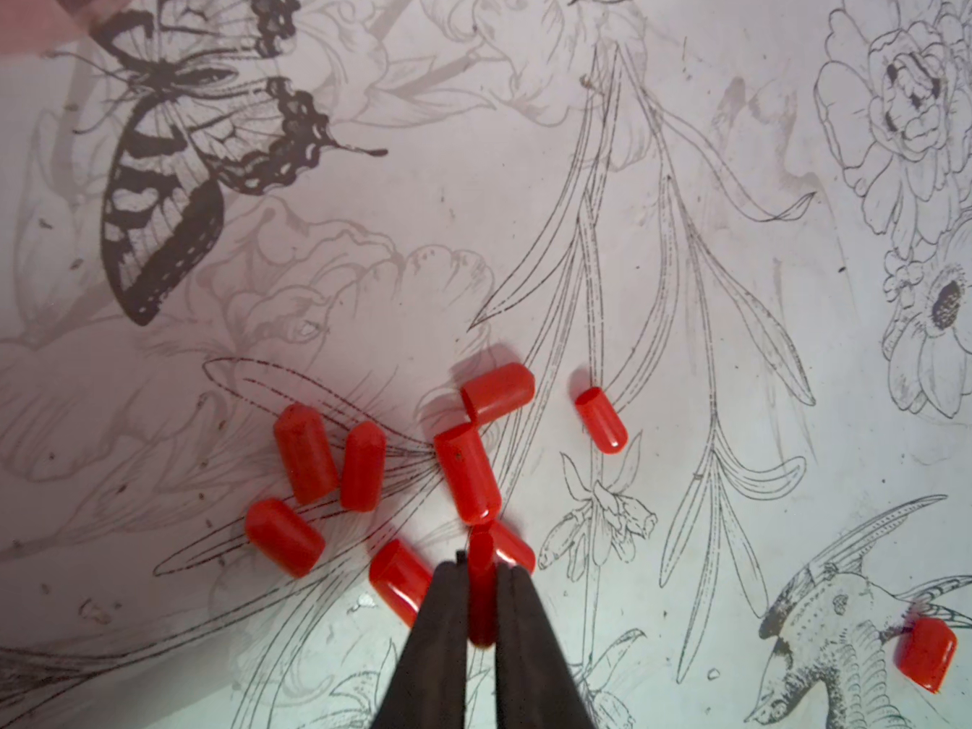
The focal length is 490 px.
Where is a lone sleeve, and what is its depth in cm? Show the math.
Location: (925, 654)
Endpoints: (913, 681), (939, 619)
Apparent size = √((939 − 913)² + (681 − 619)²) = 67 px
Physical size ≈ 2.4 cm
Depth = focal length × physical size ÷ apparent size = 490 × 2.4 ÷ 67 = 17.6 cm
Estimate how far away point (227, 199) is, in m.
0.11
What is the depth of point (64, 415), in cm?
9.8
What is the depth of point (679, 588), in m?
0.15
